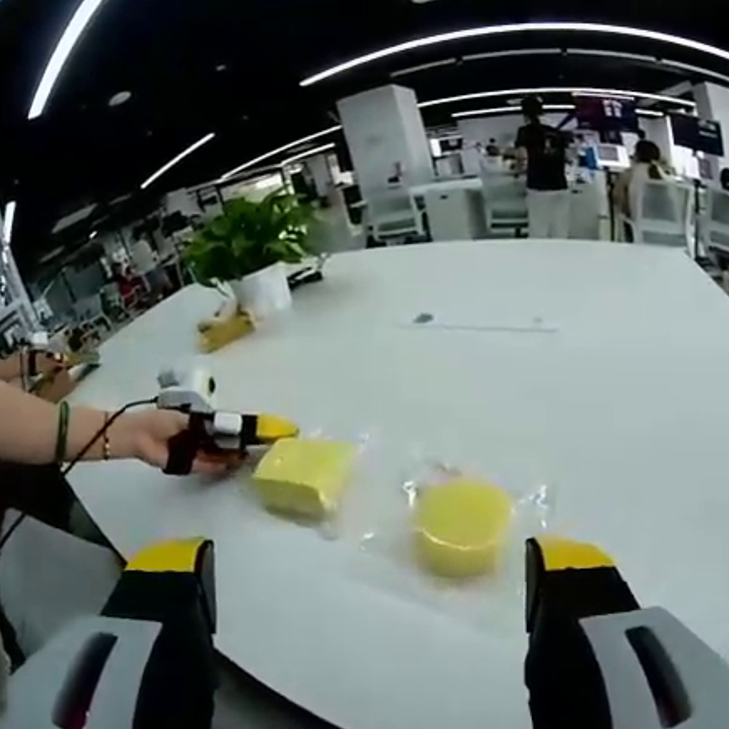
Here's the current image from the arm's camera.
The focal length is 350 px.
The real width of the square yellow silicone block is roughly four inches.
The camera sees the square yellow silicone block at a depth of thirteen inches.
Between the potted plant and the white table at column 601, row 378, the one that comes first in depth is the white table.
